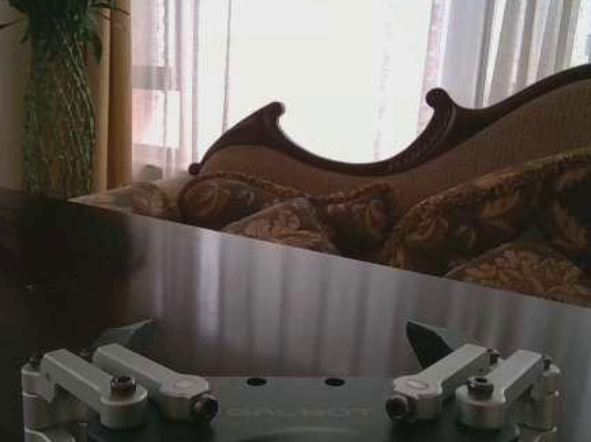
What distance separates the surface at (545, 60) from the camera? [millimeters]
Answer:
1983 millimeters.
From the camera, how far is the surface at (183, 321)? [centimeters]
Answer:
37 centimeters.
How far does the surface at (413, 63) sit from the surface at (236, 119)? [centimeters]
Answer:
84 centimeters.
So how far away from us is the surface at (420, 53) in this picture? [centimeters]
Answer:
214 centimeters.
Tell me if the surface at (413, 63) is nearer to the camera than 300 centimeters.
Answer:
Yes.
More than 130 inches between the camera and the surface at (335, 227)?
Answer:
No.
